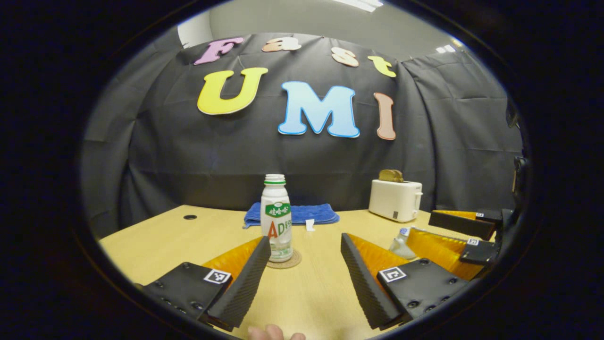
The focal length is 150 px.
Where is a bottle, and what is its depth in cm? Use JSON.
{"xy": [275, 208], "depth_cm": 24.8}
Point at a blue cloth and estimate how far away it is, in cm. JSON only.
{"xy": [322, 213], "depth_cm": 58.5}
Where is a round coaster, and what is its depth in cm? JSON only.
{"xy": [294, 260], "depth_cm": 28.7}
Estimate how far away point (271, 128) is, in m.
0.619
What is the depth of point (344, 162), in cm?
66.8
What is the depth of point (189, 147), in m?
0.571
